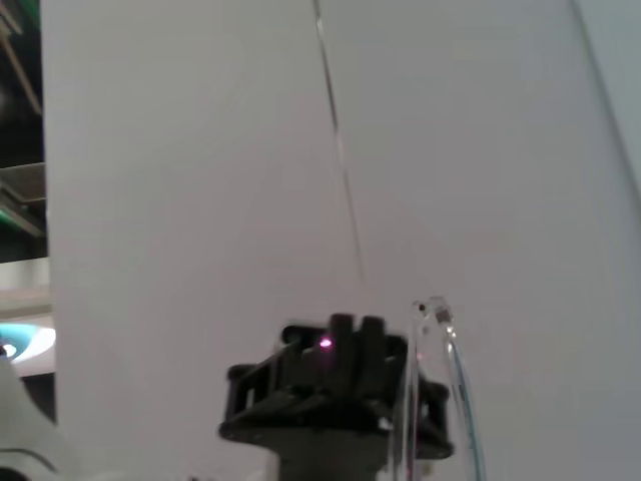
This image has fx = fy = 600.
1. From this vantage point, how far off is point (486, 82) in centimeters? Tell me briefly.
The camera sees point (486, 82) at a depth of 82.1 cm.
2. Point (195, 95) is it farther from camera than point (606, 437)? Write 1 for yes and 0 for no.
1
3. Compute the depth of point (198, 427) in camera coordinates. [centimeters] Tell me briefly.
Point (198, 427) has a depth from the camera of 72.4 cm.
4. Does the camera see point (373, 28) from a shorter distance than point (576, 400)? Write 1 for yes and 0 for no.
0
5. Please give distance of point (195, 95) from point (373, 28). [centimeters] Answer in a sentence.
The vector from point (195, 95) to point (373, 28) has a length of 26.1 cm.
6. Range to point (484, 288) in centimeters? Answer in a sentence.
In this image, the depth of point (484, 288) is roughly 75.6 cm.
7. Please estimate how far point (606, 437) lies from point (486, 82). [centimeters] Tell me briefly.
Point (606, 437) and point (486, 82) are 46.7 cm apart.
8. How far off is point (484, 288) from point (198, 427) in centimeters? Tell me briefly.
Between point (198, 427) and point (484, 288), the distance is 38.5 cm.
